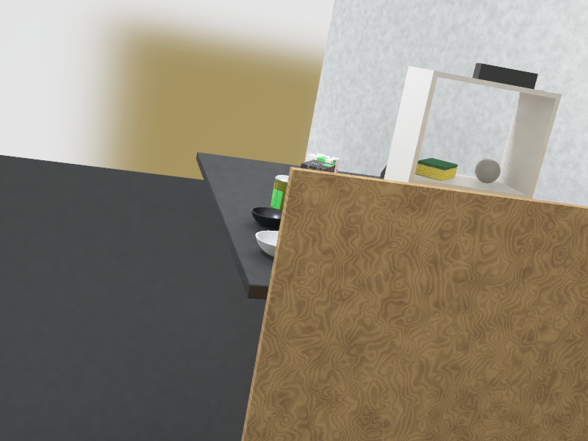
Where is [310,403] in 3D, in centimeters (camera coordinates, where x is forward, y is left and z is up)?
(111.3, -2.9, -32.0)

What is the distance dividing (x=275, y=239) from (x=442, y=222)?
0.524 meters

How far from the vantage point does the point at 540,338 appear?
118.2 cm

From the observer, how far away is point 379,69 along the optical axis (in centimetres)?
596.5

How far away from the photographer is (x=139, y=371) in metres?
2.590

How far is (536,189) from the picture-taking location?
4548 mm

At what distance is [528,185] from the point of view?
1.410 meters

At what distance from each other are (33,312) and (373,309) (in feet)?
7.464

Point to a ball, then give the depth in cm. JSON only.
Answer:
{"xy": [487, 170], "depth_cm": 143.8}

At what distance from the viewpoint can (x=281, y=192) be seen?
68.21 inches

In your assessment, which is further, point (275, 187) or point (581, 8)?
point (581, 8)

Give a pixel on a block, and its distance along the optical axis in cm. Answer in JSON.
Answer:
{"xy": [505, 76], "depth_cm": 137.9}

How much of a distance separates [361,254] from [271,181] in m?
1.191

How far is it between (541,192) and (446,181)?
3424mm

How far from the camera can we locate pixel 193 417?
2.350 m

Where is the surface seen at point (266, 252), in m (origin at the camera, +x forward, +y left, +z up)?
(1.427, 0.062, -0.072)

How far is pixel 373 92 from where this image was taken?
19.826ft

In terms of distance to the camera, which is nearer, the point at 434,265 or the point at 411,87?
the point at 434,265

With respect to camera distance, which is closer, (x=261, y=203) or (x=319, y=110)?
(x=261, y=203)
